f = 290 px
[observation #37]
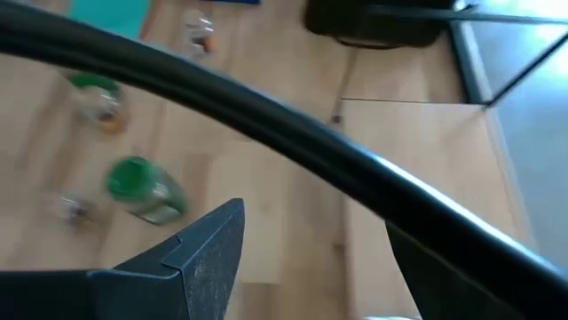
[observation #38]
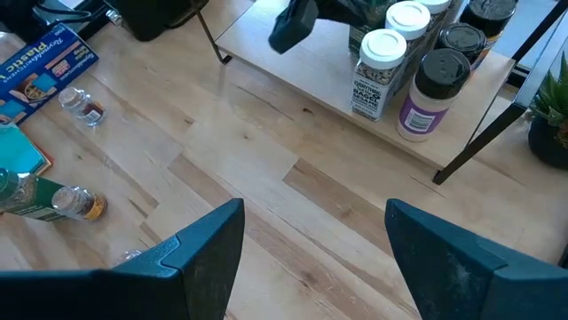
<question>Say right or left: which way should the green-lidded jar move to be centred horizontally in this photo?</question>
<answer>right</answer>
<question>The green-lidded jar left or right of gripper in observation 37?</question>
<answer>left</answer>
